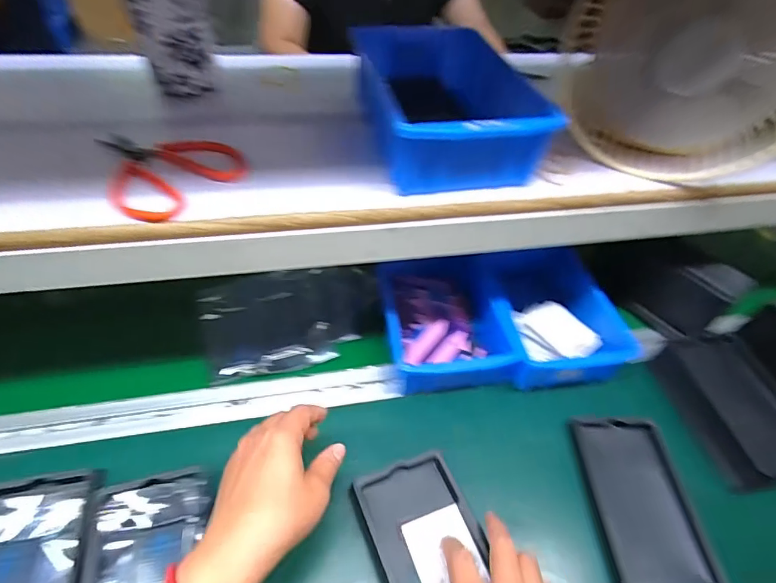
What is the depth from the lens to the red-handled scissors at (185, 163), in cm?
35.5
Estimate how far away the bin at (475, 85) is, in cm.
40.1
